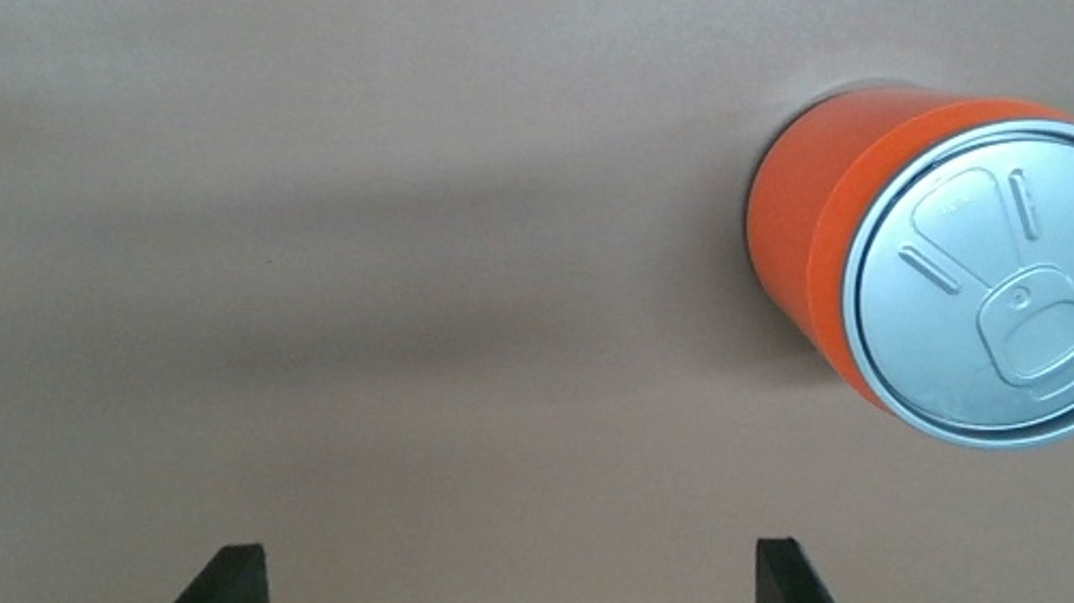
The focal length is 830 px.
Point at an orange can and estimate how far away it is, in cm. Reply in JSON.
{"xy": [974, 253], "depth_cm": 39.4}
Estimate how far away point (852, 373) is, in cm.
42.5
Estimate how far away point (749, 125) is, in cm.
58.4
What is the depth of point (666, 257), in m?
0.61
